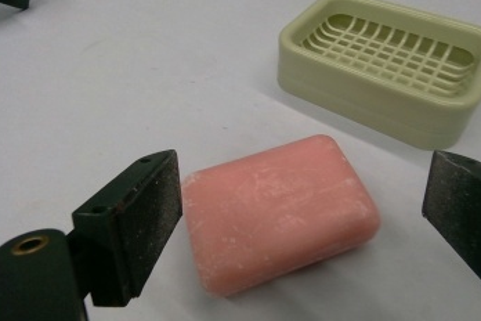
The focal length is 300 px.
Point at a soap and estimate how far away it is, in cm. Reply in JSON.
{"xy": [281, 209], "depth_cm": 12.2}
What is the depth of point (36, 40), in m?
0.258
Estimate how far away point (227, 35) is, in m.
0.250
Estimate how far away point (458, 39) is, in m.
0.191
